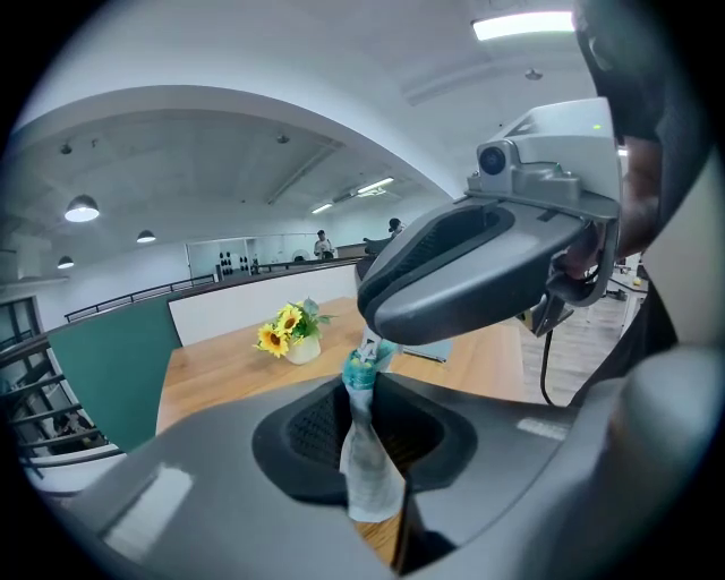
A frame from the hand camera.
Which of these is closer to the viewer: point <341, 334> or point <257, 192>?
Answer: point <341, 334>
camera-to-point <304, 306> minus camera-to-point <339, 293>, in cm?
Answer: -64.0 cm
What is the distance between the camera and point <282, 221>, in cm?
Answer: 545.6 cm
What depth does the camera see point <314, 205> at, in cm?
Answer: 562.6 cm
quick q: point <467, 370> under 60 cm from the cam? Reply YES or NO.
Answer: YES
